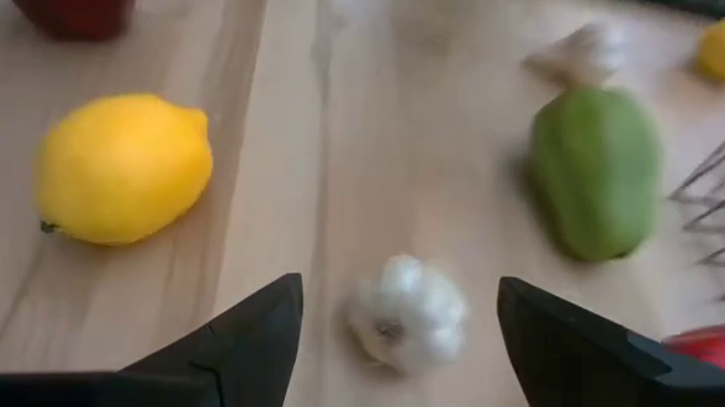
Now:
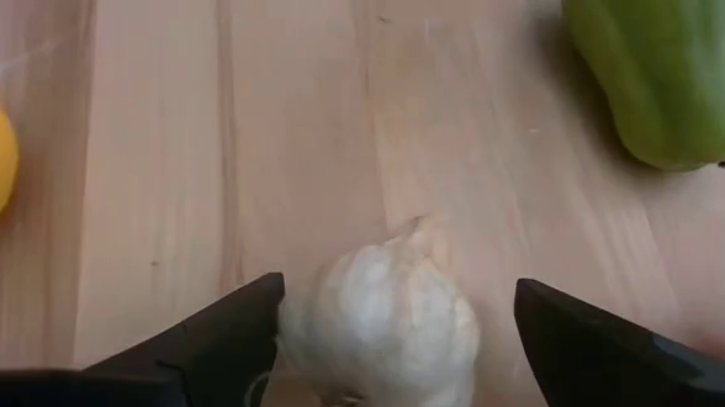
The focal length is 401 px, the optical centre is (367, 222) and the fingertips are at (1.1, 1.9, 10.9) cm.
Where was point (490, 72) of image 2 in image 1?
[484, 186]
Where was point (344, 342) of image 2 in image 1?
[395, 291]
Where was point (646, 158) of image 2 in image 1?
[577, 251]
